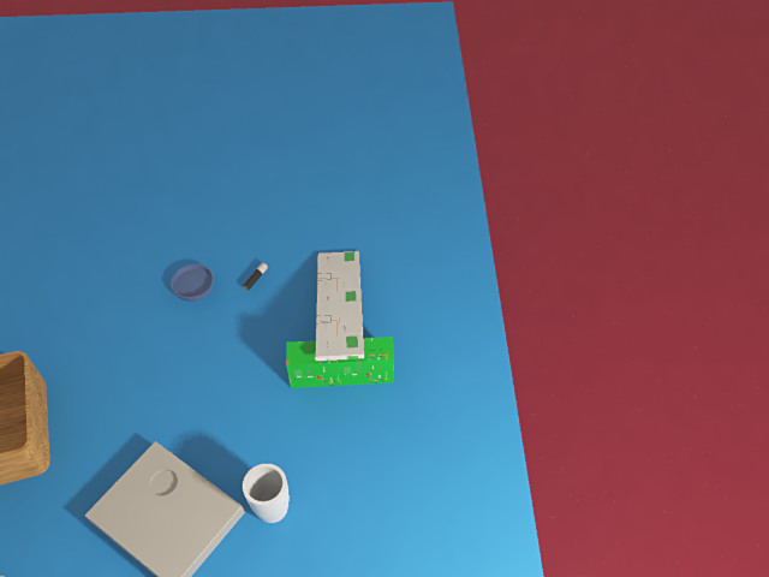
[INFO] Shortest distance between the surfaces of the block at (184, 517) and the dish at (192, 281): 20.7 centimeters
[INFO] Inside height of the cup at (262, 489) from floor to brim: 6.1 centimeters
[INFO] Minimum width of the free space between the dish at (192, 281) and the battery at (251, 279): 3.9 centimeters
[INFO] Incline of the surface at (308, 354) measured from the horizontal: 0°
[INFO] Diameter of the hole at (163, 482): 3.1 centimeters
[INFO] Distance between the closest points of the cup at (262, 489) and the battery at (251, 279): 28.0 centimeters
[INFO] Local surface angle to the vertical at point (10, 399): 90°
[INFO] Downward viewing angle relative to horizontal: 54°
